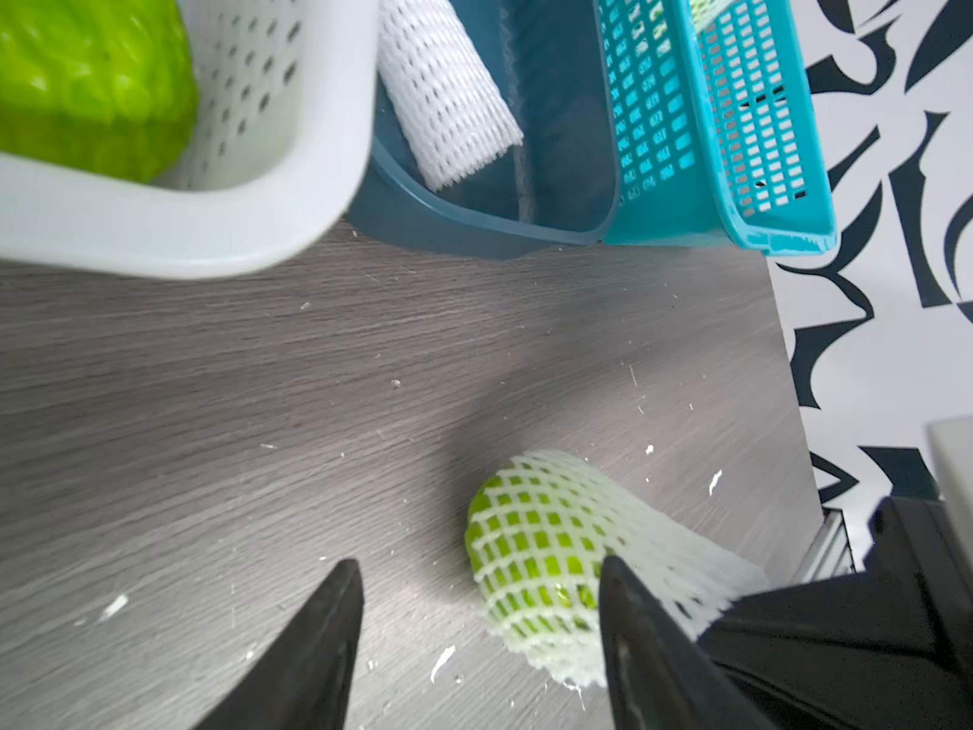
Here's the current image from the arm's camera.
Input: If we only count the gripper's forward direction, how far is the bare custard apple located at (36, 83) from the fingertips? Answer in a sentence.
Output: Along the gripper's pointing direction, the bare custard apple located at (36, 83) lies ahead of the fingertips by 4.1 cm.
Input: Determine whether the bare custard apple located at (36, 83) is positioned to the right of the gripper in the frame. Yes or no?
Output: No
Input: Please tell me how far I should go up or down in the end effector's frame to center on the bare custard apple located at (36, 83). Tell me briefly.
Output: Move the gripper 9.7 cm up.
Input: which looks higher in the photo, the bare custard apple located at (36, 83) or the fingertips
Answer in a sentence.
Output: In the photo, the bare custard apple located at (36, 83) appears higher than the fingertips.
